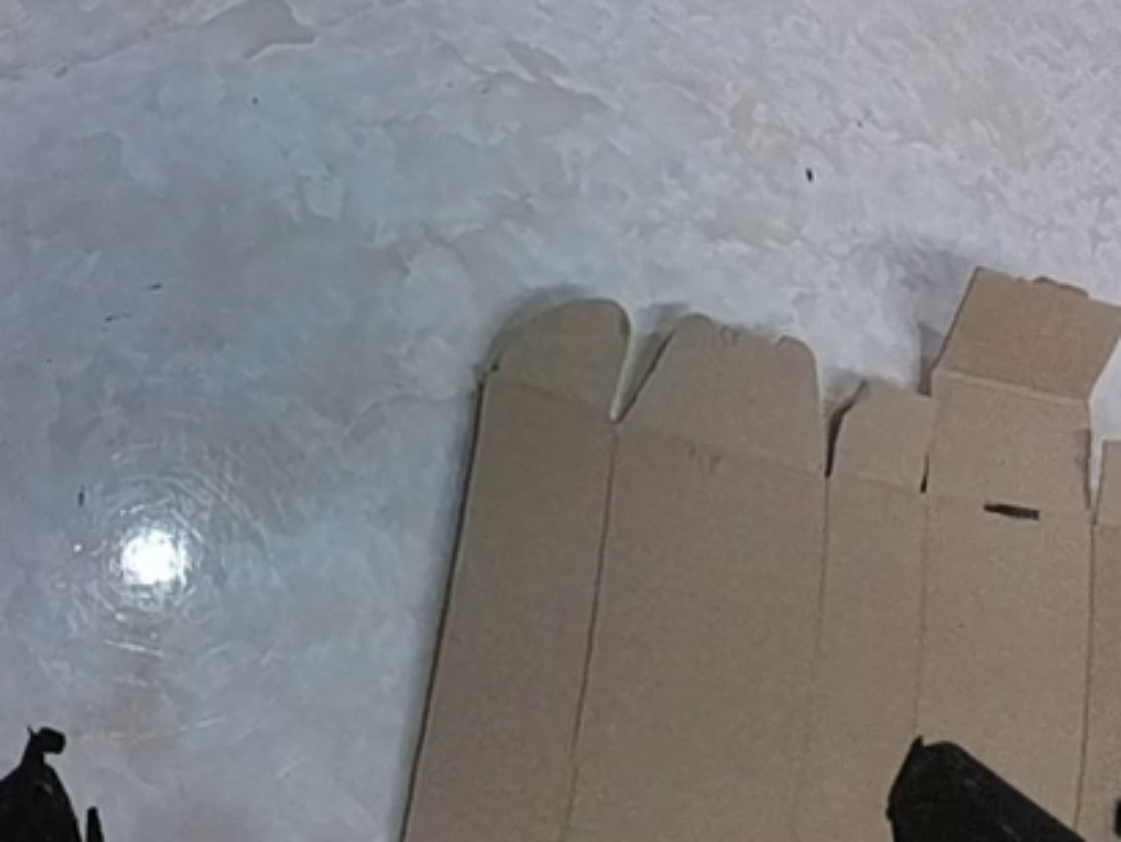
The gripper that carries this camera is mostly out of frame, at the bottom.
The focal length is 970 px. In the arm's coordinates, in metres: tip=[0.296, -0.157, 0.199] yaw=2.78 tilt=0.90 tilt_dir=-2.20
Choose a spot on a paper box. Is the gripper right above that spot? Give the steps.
Paper box: pixel (774, 670)
Going straight down, the gripper lands at: (279, 762)
Error right in the image ~ 0.172 m
Error up in the image ~ 0.025 m
Image right, in the arm's axes = (cos(yaw), sin(yaw)) = (cos(2.78), sin(2.78)) = (-0.935, 0.354)
Image up, in the arm's axes = (-sin(yaw), cos(yaw)) = (-0.354, -0.935)
Move = error right * image right + error up * image up = 0.172 * (-0.935, 0.354) + 0.025 * (-0.354, -0.935) = (-0.170, 0.038) m
Goal = tip + move = (0.296, -0.157) + (-0.170, 0.038) = (0.126, -0.119) m
Distance to move = sqrt((-0.170)**2 + 0.038**2) = 0.174 m
Lined up (within 0.02 m)? 0.174 >= 0.02, so no
